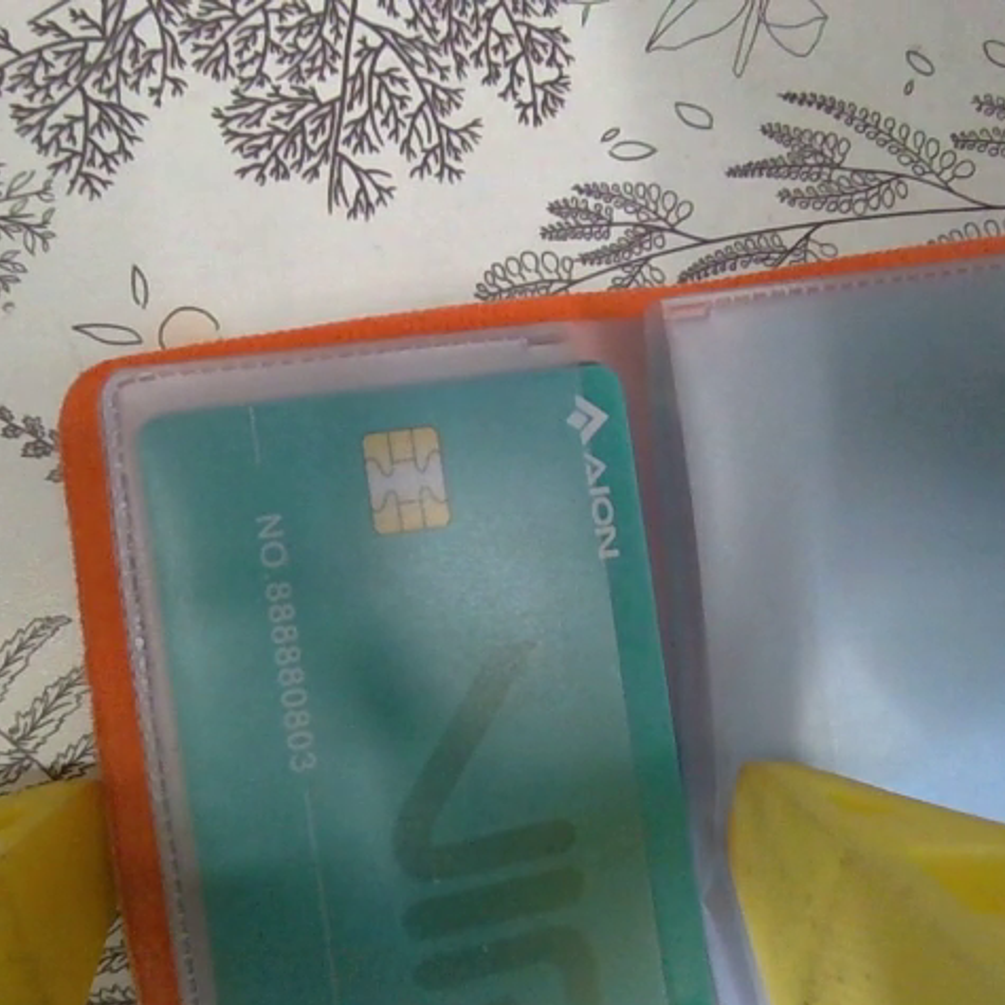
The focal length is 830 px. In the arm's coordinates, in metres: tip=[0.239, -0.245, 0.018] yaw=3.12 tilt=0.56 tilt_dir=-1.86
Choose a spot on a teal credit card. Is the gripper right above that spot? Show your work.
Teal credit card: pixel (441, 699)
Going straight down, the gripper lands at: (420, 810)
Offset right in the picture ≈ 0.001 m
Offset up in the picture ≈ 0.014 m
Picture right, in the arm's axes = (cos(yaw), sin(yaw)) = (cos(3.12), sin(3.12)) = (-1.000, 0.022)
Picture up, in the arm's axes = (-sin(yaw), cos(yaw)) = (-0.022, -1.000)
Move = offset right × picture right + offset up × picture up = 0.001 × (-1.000, 0.022) + 0.014 × (-0.022, -1.000) = (-0.001, -0.014) m
Target = tip + move = (0.239, -0.245) + (-0.001, -0.014) = (0.238, -0.259) m
Distance to move = √((-0.001)² + (-0.014)²) = 0.014 m
Lined up (within 0.02 m)? 0.014 < 0.02, so yes
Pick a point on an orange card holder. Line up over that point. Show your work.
Orange card holder: pixel (104, 637)
Going straight down, the gripper lands at: (420, 810)
Offset right in the picture ≈ -0.035 m
Offset up in the picture ≈ 0.021 m
Picture right, in the arm's axes = (cos(yaw), sin(yaw)) = (cos(3.12), sin(3.12)) = (-1.000, 0.022)
Picture up, in the arm's axes = (-sin(yaw), cos(yaw)) = (-0.022, -1.000)
Move = offset right × picture right + offset up × picture up = -0.035 × (-1.000, 0.022) + 0.021 × (-0.022, -1.000) = (0.035, -0.022) m
Target = tip + move = (0.239, -0.245) + (0.035, -0.022) = (0.274, -0.267) m
Distance to move = √(0.035² + (-0.022)²) = 0.041 m
Lined up to begin with (within 0.02 m)? 0.041 ≥ 0.02, so no
